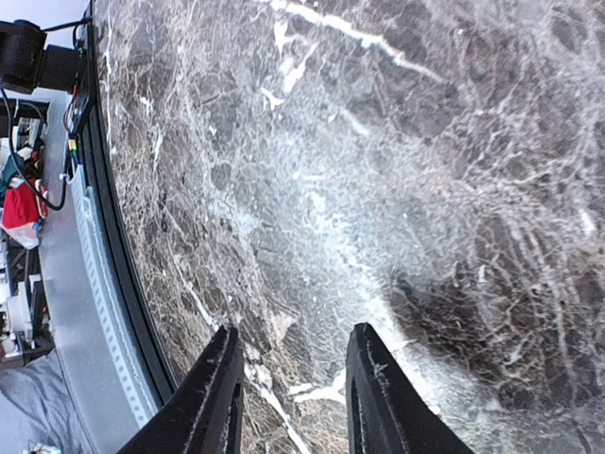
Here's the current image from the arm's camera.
So is the spot at [74, 13] further from the camera than 900 millimetres, would you say?
(A) Yes (B) No
(B) No
what depth is the spot at [226, 103] at
(A) 170 millimetres (B) 100 millimetres
(A) 170 millimetres
Which is nearer in depth, the spot at [439, 70] or the spot at [107, 266]?
(A) the spot at [439, 70] (B) the spot at [107, 266]
(A) the spot at [439, 70]
